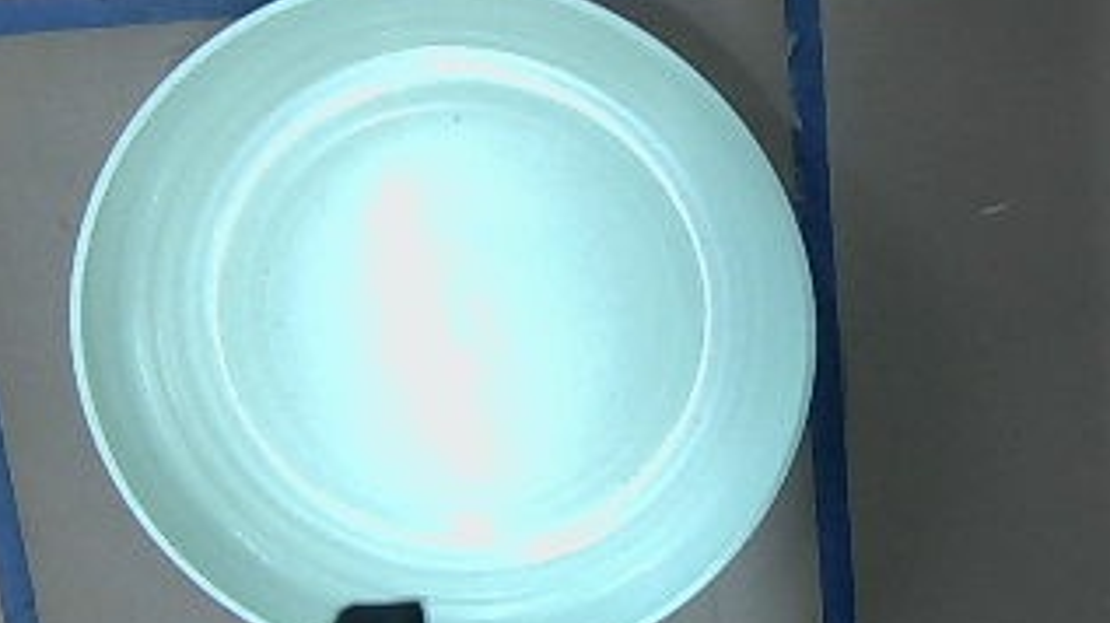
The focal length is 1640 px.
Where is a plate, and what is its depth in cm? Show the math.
Pixel: (442, 288)
Edges: (78, 243), (808, 396)
Span in pixels = √((808 - 78)² + (396 - 243)²) = 746 px
Actual span ≈ 19.8 cm
Depth = focal length · actual span / span in pixels = 1640 · 19.8 / 746 = 43.5 cm
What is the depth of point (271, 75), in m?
0.431
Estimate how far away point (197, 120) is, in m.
0.431
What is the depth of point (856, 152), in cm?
45.6
